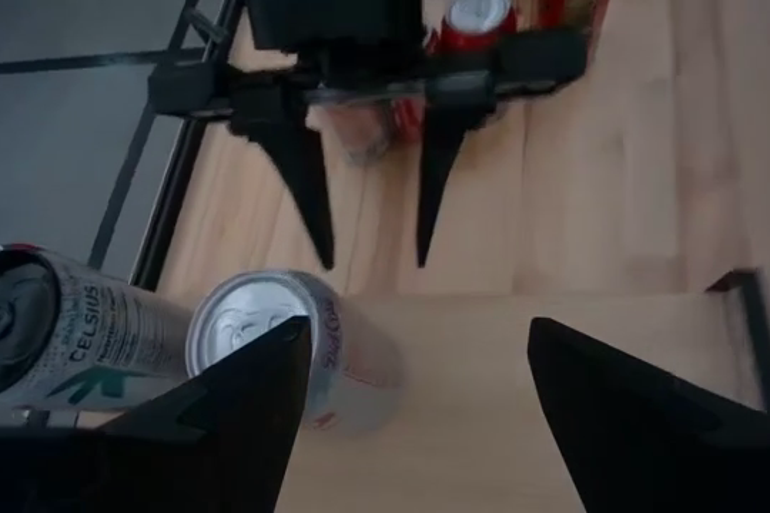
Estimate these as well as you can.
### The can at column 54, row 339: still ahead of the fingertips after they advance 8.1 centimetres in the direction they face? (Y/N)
N

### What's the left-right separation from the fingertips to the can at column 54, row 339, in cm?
11.7 centimetres to the left, roughly.

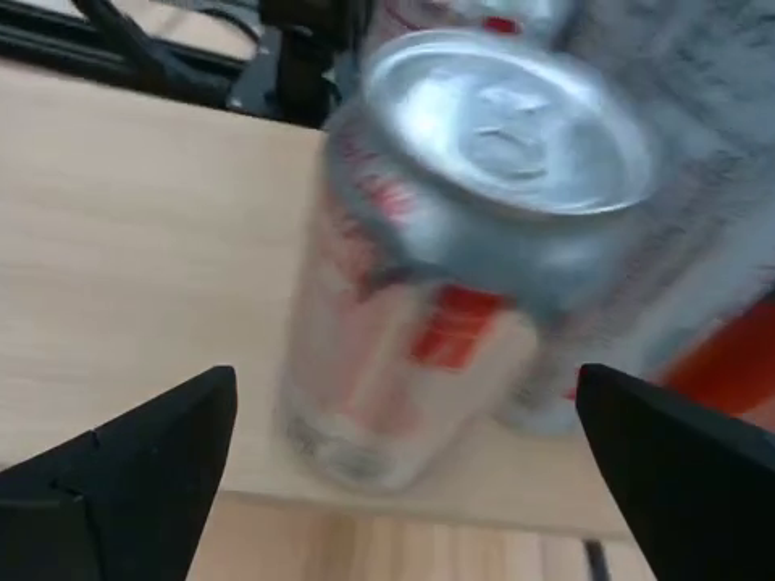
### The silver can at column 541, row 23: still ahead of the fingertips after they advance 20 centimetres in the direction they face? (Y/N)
N

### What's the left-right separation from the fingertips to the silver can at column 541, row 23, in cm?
4.5 centimetres to the right, roughly.

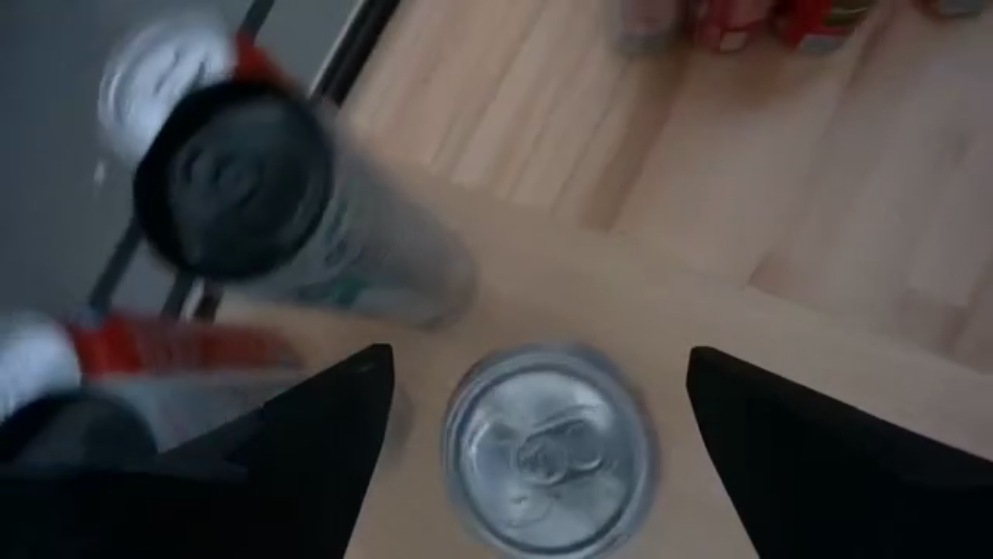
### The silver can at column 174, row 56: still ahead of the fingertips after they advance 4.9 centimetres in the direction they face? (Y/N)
Y

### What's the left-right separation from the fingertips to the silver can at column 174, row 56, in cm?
11.7 centimetres to the left, roughly.

